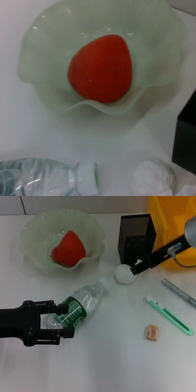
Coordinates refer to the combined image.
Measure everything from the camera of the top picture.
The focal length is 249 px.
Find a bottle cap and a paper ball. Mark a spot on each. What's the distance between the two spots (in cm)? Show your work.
Bottle cap: pixel (87, 178), depth ≈ 24.9 cm
Paper ball: pixel (152, 178), depth ≈ 27.3 cm
Difference in the image plane ≈ 6.9 cm
Depth difference = 27.3 - 24.9 = 2.4 cm
Total distance = √(difference in the image plane² + depth difference²) = √(6.9² + 2.4²) = 7.3 cm
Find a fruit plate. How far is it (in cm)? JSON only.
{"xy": [37, 44], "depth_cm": 36.0}
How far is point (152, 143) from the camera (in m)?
0.295
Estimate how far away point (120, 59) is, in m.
0.304
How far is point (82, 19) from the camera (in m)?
0.389
